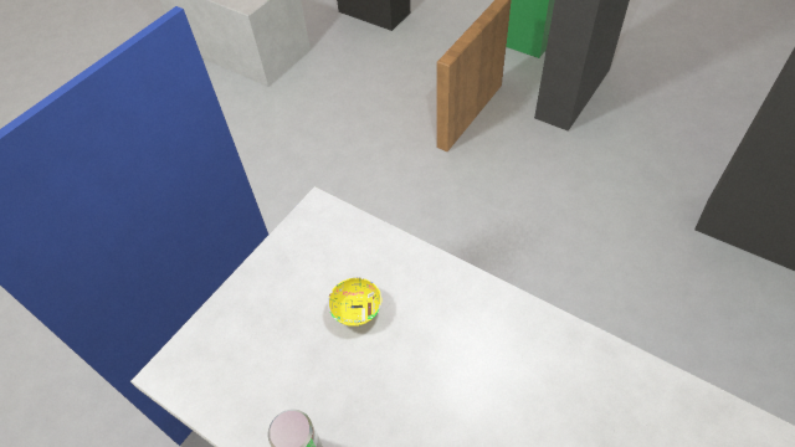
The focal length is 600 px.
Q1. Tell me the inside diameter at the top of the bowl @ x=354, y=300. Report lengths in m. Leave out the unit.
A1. 0.09

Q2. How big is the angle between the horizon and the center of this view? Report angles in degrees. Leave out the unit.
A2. 53

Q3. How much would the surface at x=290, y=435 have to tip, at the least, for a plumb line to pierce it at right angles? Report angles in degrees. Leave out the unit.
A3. 0

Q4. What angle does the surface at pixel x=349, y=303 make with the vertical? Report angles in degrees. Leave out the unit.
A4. 89

